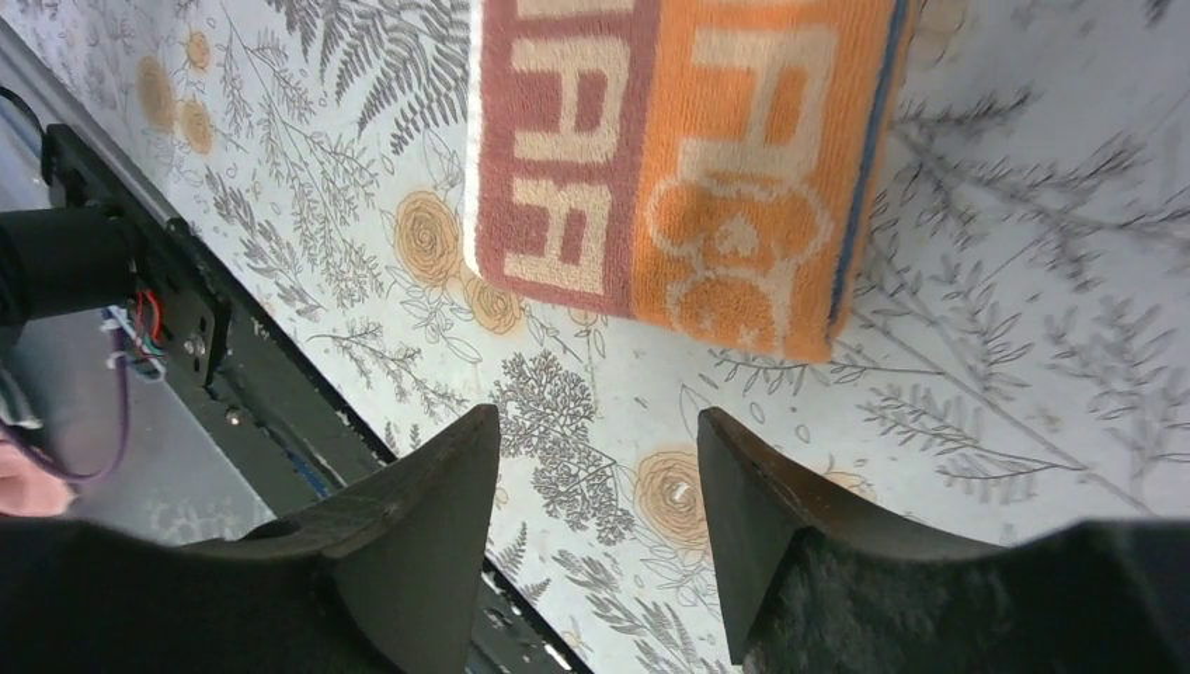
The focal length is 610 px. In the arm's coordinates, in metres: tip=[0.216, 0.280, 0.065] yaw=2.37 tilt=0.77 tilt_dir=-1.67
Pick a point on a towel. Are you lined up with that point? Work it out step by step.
Towel: at (675, 118)
Where the gripper would land if lowered straight down: (701, 345)
Error right in the image ≈ -0.005 m
Error up in the image ≈ 0.071 m
Image right, in the arm's axes = (cos(yaw), sin(yaw)) = (cos(2.37), sin(2.37)) = (-0.717, 0.697)
Image up, in the arm's axes = (-sin(yaw), cos(yaw)) = (-0.697, -0.717)
Move = error right · image right + error up · image up = -0.005 · (-0.717, 0.697) + 0.071 · (-0.697, -0.717) = (-0.046, -0.054) m
Target = tip + move = (0.216, 0.280) + (-0.046, -0.054) = (0.170, 0.226) m
Distance to move = √((-0.046)² + (-0.054)²) = 0.071 m
Lined up (within 0.02 m)? 0.071 ≥ 0.02, so no
